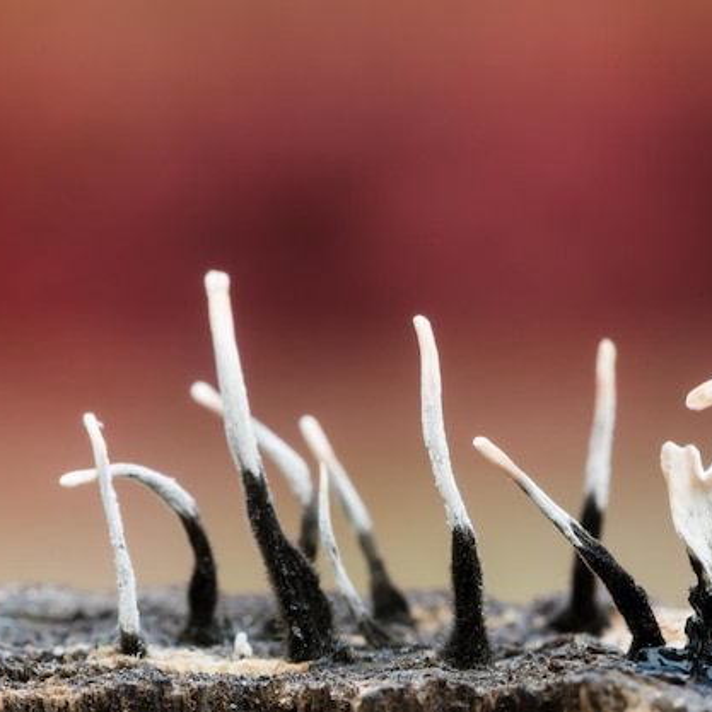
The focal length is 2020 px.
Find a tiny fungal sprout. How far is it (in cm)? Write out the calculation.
Pixel: (260, 507)
Endpoints: (209, 272), (315, 658)
Apparent size = sqrt((315 - 209)^2 + (658 - 272)^2) = 400 px
Actual size: about 3.9 cm
Depth = focal length * actual size / apparent size = 2020 * 3.9 / 400 = 19.7 cm
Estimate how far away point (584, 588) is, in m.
0.231
